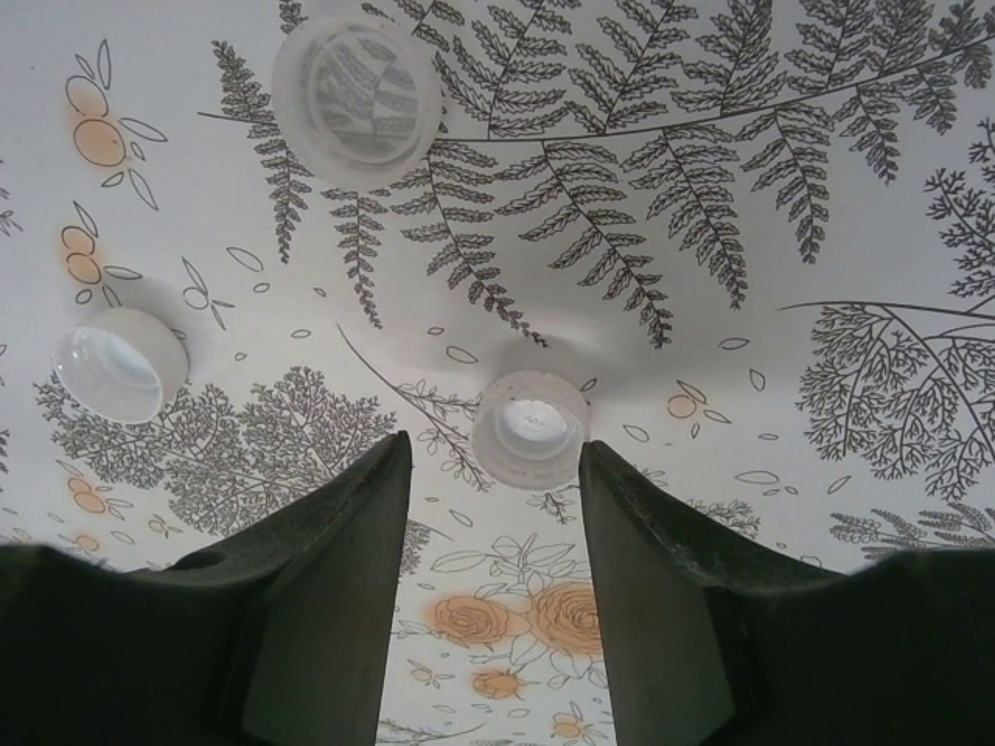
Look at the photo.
The sideways correction needed to align the end effector with the printed table cover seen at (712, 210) is 4.7 cm right.
The approach-axis offset between the TCP and the printed table cover is 3.0 cm.
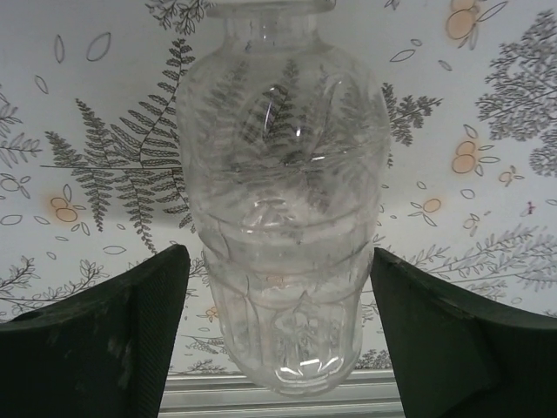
The approach-axis offset between the TCP and the bottle is 3.2 cm.
